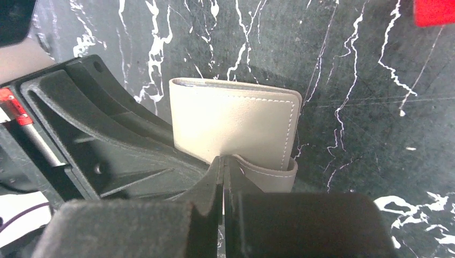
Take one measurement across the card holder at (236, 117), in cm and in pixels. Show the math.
Physical size ≈ 7.2 cm
Edges: (173, 129), (293, 140)
Size in the image = √((293 − 173)² + (140 − 129)²) = 121 px
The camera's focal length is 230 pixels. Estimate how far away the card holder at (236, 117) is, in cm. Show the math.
Distance = focal length × physical size ÷ size in the image = 230 × 7.2 ÷ 121 = 13.7 cm
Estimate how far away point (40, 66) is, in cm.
13.4
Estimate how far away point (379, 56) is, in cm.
10.1
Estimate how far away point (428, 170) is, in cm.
10.6
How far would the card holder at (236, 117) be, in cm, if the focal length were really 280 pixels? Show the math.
Distance = focal length × physical size ÷ size in the image = 280 × 7.2 ÷ 121 = 16.7 cm
